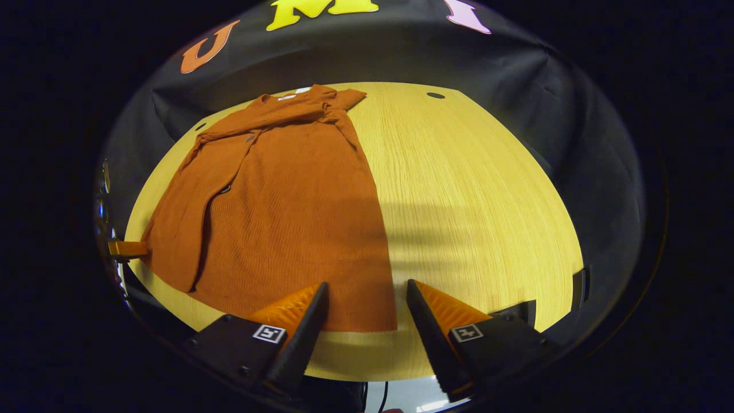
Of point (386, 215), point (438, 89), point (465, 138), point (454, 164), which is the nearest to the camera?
point (386, 215)

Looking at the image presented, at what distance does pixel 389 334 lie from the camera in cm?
11.6

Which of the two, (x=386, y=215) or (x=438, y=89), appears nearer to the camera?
(x=386, y=215)

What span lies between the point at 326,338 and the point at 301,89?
0.716 metres

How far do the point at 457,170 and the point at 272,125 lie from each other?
1.103 feet

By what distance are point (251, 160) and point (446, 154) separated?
0.974ft

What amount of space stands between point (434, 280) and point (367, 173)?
147 millimetres

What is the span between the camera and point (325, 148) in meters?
0.243

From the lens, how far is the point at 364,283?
5.56 inches

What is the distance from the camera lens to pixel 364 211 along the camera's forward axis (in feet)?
0.596

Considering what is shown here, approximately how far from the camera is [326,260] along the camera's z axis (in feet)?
0.505

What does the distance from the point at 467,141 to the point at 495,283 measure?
0.256m

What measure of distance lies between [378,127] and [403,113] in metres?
0.088

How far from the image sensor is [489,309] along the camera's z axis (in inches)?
4.77

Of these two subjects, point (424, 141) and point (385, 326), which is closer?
point (385, 326)

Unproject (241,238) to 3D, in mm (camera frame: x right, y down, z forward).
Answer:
(-138, 33, 164)

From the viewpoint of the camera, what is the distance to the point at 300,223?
0.175 meters

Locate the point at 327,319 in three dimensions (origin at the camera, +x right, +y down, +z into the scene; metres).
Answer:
(-0.033, 0.098, 0.122)

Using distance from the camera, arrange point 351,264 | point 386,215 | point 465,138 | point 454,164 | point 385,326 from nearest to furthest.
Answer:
point 385,326 → point 351,264 → point 386,215 → point 454,164 → point 465,138

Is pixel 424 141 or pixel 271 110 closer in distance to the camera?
pixel 424 141

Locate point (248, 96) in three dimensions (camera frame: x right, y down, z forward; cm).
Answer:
(-46.5, -50.1, 45.8)

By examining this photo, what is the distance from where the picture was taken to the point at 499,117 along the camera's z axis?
22.92 inches

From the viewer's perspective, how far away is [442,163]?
0.228m
